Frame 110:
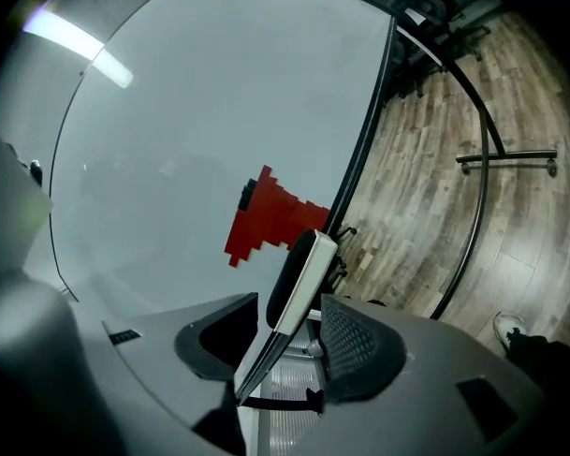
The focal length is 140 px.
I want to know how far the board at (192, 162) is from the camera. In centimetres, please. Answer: 14.0 centimetres
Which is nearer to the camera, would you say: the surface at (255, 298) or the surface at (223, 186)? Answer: the surface at (255, 298)
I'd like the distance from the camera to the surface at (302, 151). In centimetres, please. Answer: 14.9 centimetres
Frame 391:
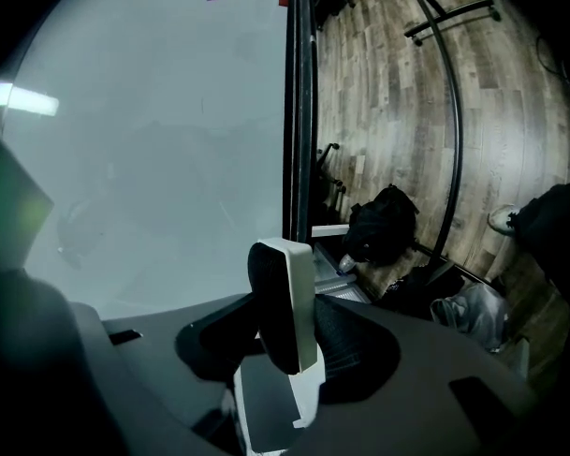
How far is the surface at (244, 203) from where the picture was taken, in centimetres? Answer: 12.5 centimetres
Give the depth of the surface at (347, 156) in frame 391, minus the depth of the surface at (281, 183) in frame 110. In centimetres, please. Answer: 114.6 centimetres
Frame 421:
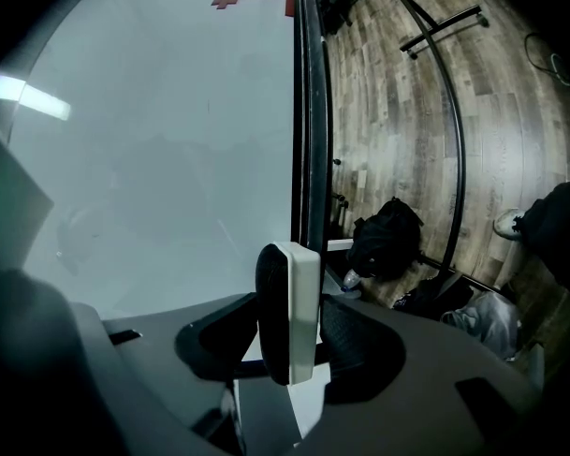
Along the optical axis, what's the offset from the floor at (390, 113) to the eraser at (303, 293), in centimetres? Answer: -65.9 centimetres
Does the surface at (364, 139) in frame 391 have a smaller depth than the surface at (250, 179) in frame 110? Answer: no
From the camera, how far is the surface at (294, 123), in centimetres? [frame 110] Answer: 14.3 centimetres
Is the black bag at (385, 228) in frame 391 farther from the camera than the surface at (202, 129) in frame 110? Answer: yes
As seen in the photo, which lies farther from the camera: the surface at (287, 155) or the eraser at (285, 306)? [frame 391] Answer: the surface at (287, 155)
